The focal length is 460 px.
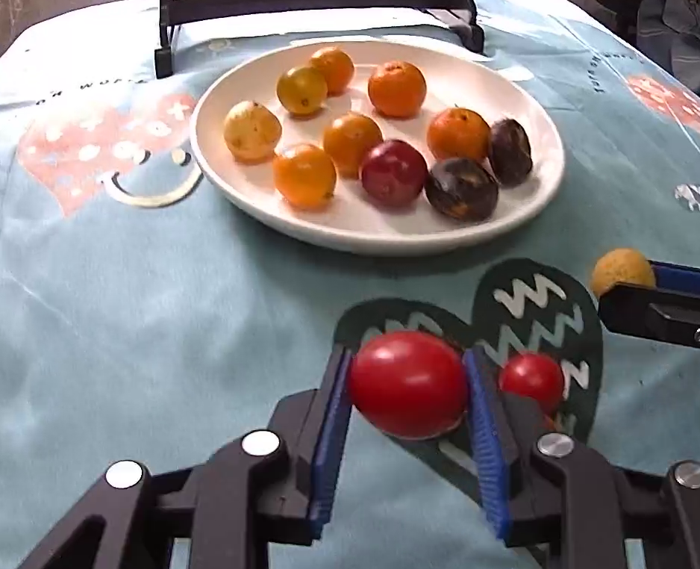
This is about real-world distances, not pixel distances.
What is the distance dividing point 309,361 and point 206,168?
0.398 feet

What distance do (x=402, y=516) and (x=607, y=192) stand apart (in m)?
0.271

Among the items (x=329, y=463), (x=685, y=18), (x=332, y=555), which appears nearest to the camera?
(x=329, y=463)

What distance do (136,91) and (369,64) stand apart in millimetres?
211

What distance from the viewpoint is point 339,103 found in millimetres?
347

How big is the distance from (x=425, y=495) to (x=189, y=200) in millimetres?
213

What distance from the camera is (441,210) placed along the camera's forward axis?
10.08 inches

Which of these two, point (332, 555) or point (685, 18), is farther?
point (685, 18)

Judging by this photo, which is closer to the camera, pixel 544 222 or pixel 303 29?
pixel 544 222

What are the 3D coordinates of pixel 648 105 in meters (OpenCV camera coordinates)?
(0.320, -0.190, 0.392)

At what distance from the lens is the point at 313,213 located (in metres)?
0.262

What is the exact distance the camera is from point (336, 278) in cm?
24.1

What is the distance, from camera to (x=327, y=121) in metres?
0.330

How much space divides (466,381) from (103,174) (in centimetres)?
27.4

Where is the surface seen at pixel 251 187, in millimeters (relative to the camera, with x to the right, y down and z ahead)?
(-61, -58, 272)

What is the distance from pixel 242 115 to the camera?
27.0 centimetres

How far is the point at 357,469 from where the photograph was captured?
0.596ft

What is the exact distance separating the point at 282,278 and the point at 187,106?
19.2cm

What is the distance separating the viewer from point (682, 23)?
84.3 centimetres

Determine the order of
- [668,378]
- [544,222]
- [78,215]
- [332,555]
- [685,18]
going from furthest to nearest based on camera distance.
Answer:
[685,18] > [544,222] > [78,215] > [668,378] > [332,555]

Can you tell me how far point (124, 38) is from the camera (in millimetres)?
428

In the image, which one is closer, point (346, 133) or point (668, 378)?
point (668, 378)

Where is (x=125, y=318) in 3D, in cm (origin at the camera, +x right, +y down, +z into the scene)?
(-11.5, 1.9, 21.4)
